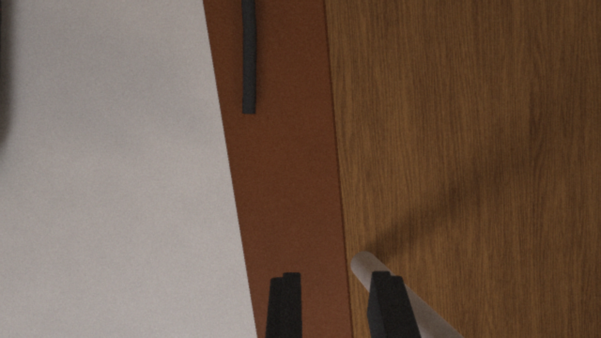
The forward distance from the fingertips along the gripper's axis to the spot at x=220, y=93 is 0.090 metres.
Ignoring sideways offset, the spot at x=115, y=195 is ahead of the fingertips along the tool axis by 0.059 metres.
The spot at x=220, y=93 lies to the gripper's left.
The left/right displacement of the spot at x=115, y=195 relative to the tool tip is 0.105 metres to the left.
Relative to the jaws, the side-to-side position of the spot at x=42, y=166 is 0.136 metres to the left.
